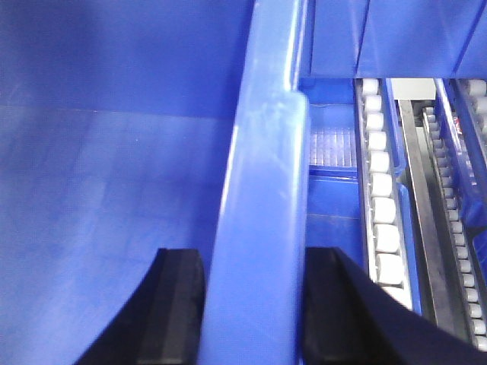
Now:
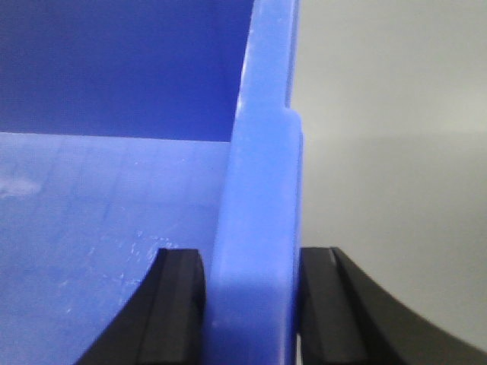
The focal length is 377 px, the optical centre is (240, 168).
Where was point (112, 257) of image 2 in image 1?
[107, 230]
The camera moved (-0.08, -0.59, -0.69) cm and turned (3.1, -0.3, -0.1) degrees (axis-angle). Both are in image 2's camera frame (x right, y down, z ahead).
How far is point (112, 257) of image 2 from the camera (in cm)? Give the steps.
In image 1: (107, 230)
Lens distortion: small
Without the rotation = (107, 230) rotated by (-3.1, 0.3, 0.1) degrees = (108, 251)
Disparity in y = 251 − 257 = -6 px, too small to triangulate
Depth ≈ 28.2 cm
